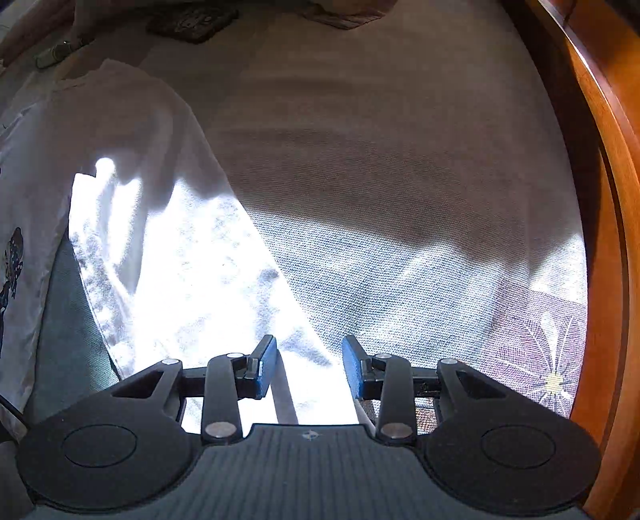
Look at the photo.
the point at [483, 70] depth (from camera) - 20.7 centimetres
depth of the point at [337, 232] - 17.9 centimetres
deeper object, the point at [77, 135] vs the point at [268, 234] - the point at [77, 135]
